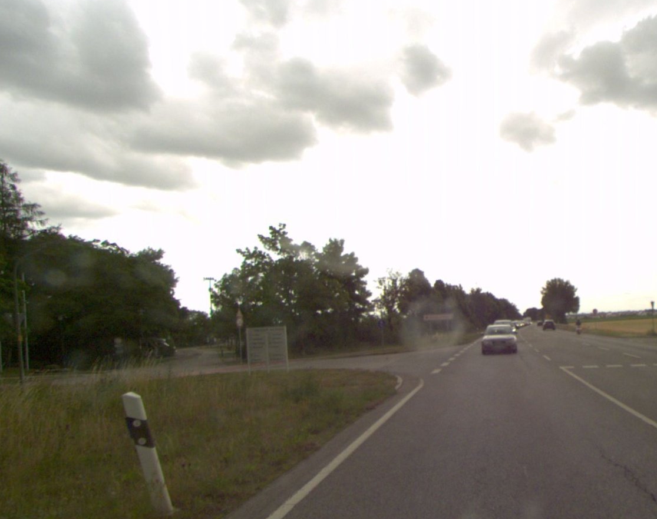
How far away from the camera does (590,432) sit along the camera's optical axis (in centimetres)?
691

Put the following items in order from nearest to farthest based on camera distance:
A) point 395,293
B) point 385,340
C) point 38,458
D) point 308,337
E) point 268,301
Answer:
point 38,458 < point 268,301 < point 308,337 < point 385,340 < point 395,293

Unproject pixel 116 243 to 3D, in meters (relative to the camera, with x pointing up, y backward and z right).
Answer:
(1.12, -60.87, -19.05)

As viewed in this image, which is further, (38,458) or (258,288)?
(258,288)

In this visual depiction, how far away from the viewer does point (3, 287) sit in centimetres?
3571

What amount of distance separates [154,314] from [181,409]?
4951cm

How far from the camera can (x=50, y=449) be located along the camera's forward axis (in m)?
8.59

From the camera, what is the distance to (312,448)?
7.56m

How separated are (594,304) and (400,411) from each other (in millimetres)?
55753

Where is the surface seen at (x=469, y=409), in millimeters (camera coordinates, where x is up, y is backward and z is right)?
(-2846, -9767, 2702)

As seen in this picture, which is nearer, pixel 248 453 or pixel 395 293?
pixel 248 453

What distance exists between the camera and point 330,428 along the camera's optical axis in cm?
895

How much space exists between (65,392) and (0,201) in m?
40.3

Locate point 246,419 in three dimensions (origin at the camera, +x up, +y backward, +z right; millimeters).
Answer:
(-3022, -10704, -1415)

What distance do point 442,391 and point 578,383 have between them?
359cm

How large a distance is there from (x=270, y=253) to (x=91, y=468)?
37445 millimetres

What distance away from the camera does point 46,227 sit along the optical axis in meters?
49.2

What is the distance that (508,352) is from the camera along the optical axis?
87.7 ft

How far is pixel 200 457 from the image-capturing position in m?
8.12

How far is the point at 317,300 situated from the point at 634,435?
117 ft

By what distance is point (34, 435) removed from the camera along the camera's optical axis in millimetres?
9432

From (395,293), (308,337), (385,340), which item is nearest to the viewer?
(308,337)

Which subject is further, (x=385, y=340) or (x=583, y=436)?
(x=385, y=340)
